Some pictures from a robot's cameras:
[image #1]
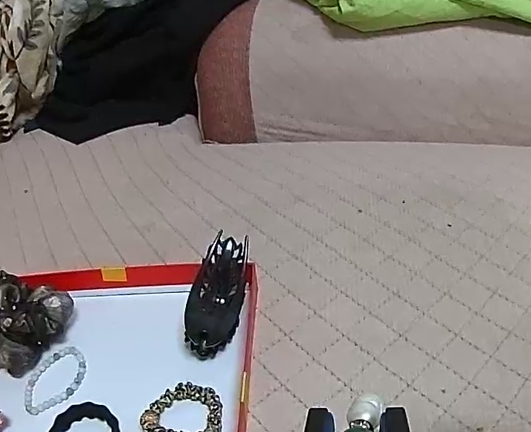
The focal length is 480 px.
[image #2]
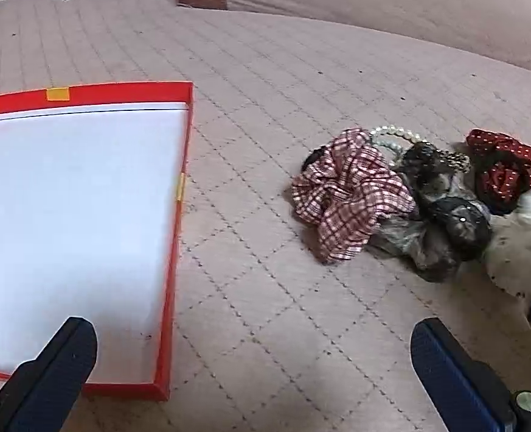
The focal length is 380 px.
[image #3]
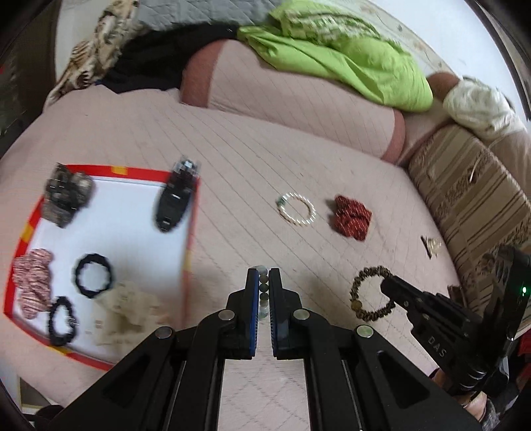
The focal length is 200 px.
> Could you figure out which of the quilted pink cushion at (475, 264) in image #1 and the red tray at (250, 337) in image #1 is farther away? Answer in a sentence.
Out of the quilted pink cushion at (475, 264) in image #1 and the red tray at (250, 337) in image #1, the one further from the camera is the quilted pink cushion.
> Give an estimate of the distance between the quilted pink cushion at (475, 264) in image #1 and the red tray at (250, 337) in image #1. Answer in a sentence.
The vector from the quilted pink cushion at (475, 264) in image #1 to the red tray at (250, 337) in image #1 has a length of 22.4 centimetres.
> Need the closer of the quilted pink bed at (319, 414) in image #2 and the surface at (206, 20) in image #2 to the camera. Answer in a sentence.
Of the quilted pink bed at (319, 414) in image #2 and the surface at (206, 20) in image #2, the one in front from the camera's view is the quilted pink bed at (319, 414) in image #2.
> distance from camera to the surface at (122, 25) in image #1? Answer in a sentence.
Seen from the camera, the surface at (122, 25) in image #1 lies at a depth of 76.4 centimetres.
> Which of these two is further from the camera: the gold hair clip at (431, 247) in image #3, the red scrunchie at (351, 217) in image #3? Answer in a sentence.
Of the gold hair clip at (431, 247) in image #3 and the red scrunchie at (351, 217) in image #3, the one sitting further away is the gold hair clip.
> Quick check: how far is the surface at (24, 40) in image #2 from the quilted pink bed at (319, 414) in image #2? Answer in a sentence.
The direct distance between the surface at (24, 40) in image #2 and the quilted pink bed at (319, 414) in image #2 works out to 59.9 centimetres.
